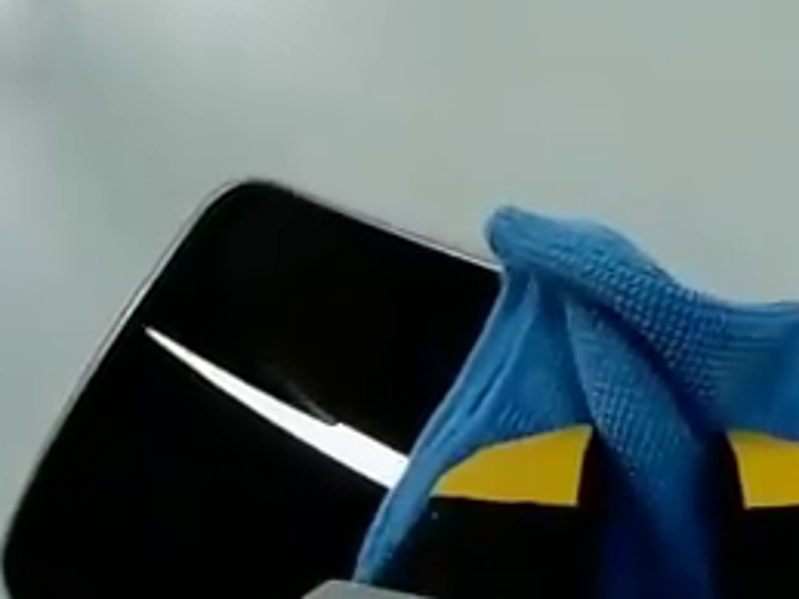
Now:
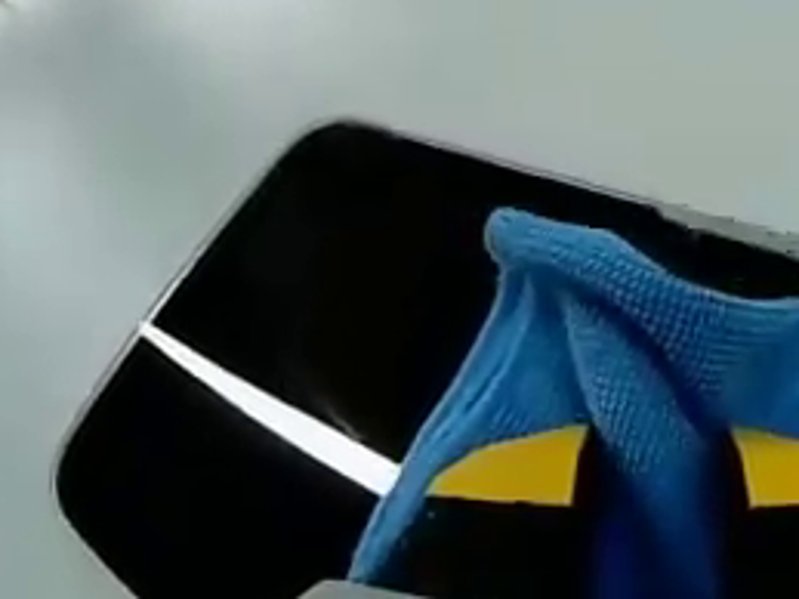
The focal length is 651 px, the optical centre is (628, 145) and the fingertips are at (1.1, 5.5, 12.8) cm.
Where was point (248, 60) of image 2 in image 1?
[210, 69]
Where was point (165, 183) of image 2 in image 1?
[124, 190]
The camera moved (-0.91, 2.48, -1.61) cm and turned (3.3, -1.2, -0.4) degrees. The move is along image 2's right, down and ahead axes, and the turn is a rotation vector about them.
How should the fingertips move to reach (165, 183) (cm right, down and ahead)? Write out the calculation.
Match in image 1: (124, 190)
Lens distortion: too large to triangulate
Estimated depth: about 19.2 cm
Right of the camera: about -16.8 cm
Down from the camera: about 1.4 cm
Offset = (right, down, depth) - fingertips = (-16.8, 1.4, 19.2) - (1.1, 5.5, 12.8) = (-17.9, -4.1, 6.4) cm
Would closing now pinch that exact spot? no
